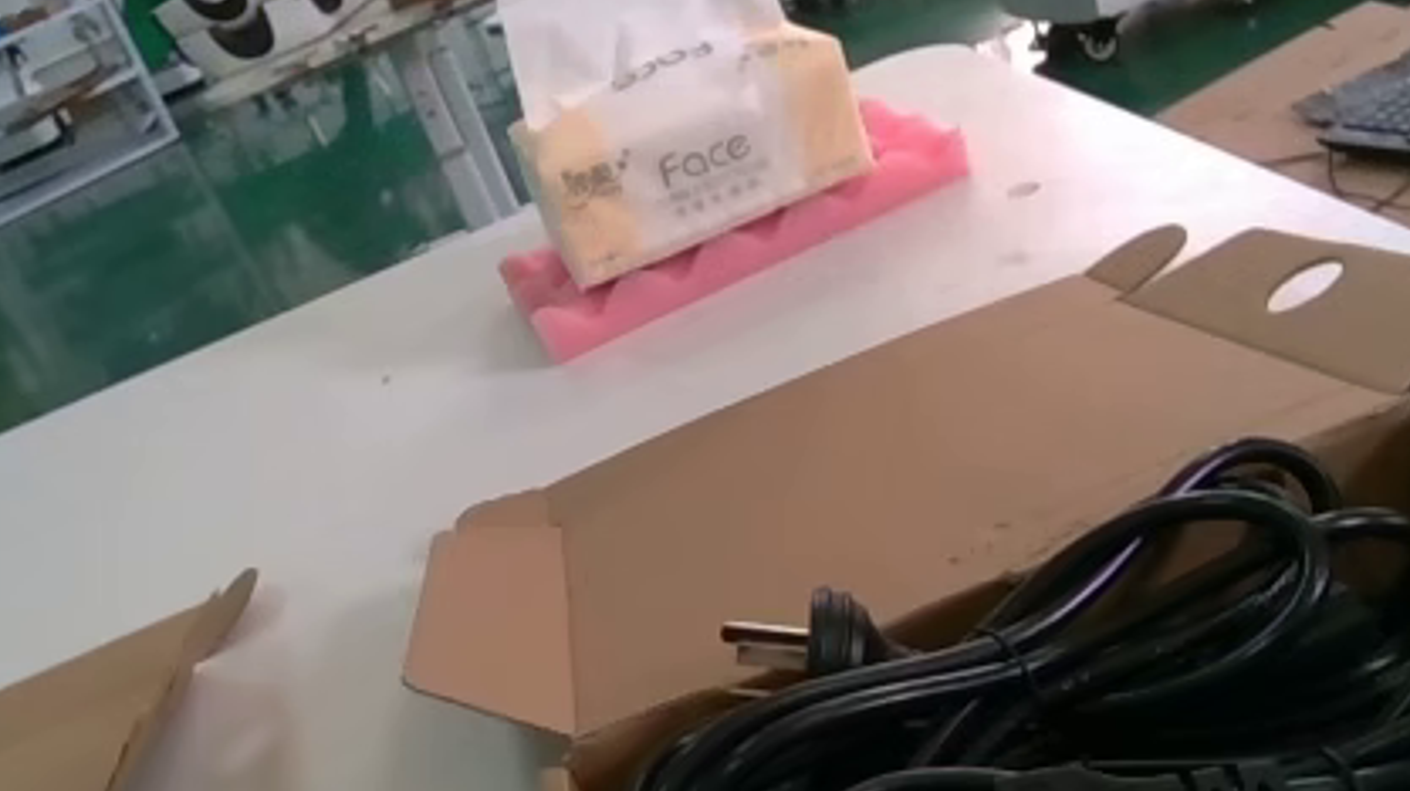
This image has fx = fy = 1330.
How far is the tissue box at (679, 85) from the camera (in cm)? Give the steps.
Physical size ≈ 15.2 cm
Endpoints: (520, 139), (824, 37)
Size in the image = √((824 − 520)² + (139 − 37)²) = 321 px
Depth = focal length × physical size ÷ size in the image = 1330 × 15.2 ÷ 321 = 63.0 cm
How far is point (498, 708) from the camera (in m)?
0.361
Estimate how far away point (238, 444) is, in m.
0.755
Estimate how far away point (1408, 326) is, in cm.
35.1
